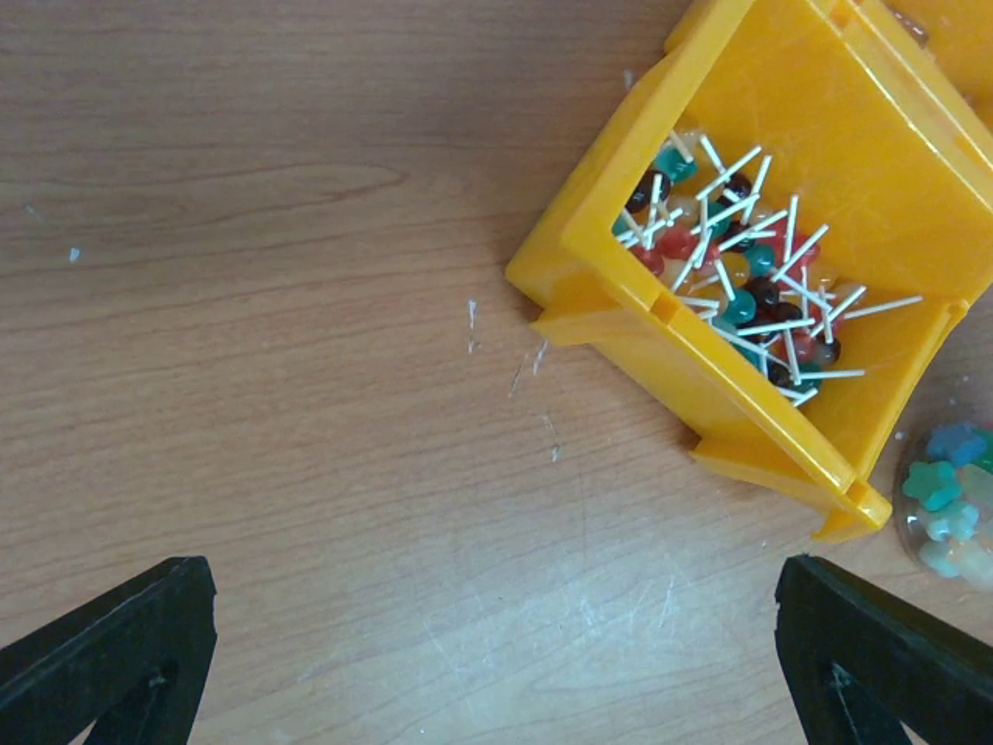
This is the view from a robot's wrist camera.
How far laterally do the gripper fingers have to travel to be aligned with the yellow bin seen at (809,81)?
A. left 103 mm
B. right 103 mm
B
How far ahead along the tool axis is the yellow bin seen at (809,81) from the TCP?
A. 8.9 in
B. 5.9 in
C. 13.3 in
B
